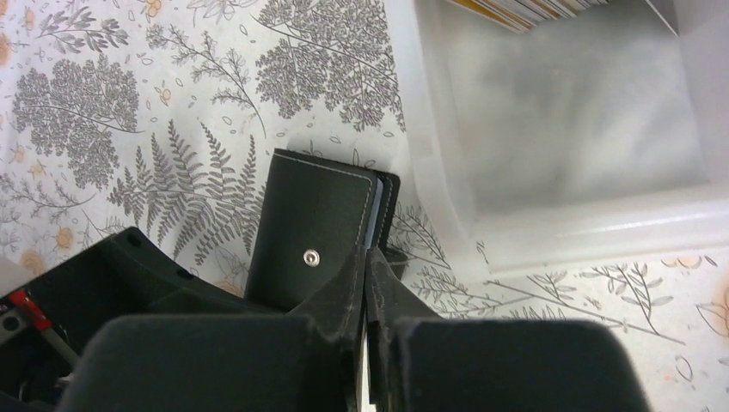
Of the white box at pixel column 447, row 172 and the card holder at pixel column 314, row 225, the one with the larger depth is the card holder.
For the spot at pixel column 98, row 280 versus the spot at pixel column 232, row 237, the deeper object is the spot at pixel column 232, row 237.
The straight-line distance between the spot at pixel column 310, row 282 and the white box at pixel column 447, row 172 is 11.2 cm.
In this image, the depth of the spot at pixel column 492, row 157 is roughly 18.9 cm.
